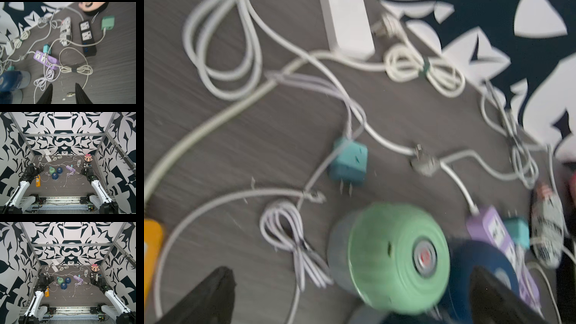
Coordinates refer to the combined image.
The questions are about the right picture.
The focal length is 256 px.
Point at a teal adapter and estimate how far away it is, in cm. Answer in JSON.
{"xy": [348, 160], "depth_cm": 30.7}
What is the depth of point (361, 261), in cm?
22.2
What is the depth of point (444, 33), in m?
0.517
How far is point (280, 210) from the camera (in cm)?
26.7
